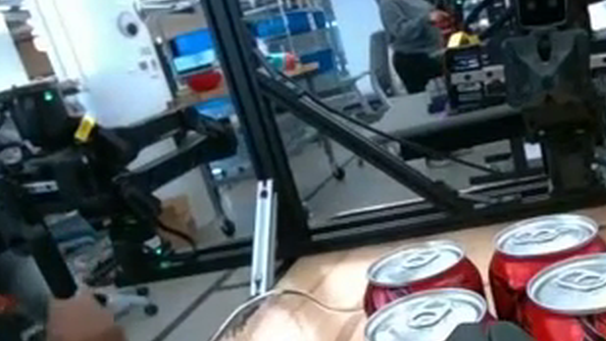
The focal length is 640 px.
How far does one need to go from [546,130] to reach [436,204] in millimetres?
160

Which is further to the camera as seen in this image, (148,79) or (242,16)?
(148,79)

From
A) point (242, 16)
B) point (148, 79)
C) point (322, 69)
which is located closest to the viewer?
point (242, 16)

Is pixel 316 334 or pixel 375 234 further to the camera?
pixel 375 234

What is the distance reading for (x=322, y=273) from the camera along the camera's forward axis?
757 millimetres

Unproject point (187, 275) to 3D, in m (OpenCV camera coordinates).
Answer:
(-0.159, 0.149, 0.931)

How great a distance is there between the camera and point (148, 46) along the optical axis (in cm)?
433.1

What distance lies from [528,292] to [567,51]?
327mm

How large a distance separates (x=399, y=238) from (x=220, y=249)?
0.268m

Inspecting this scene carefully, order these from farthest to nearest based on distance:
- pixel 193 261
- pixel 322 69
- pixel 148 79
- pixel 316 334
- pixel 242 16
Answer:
pixel 322 69, pixel 148 79, pixel 193 261, pixel 242 16, pixel 316 334

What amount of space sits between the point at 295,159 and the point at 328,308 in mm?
392

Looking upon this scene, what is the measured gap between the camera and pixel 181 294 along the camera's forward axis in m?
0.844

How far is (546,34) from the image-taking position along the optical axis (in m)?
0.545

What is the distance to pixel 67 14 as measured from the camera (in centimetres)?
414.8

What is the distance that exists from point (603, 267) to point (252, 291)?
538 mm

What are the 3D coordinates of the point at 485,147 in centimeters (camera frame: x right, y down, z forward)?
(35.1, -4.5, 120.0)

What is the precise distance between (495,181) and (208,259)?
1.337ft

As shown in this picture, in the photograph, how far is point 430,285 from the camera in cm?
30.7

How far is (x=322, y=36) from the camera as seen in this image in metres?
4.777

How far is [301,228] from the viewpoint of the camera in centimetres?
84.6

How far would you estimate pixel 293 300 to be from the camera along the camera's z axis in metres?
0.687

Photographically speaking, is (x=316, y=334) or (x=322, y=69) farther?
(x=322, y=69)

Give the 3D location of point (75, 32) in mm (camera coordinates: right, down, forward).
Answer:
(-1305, -796, 4173)
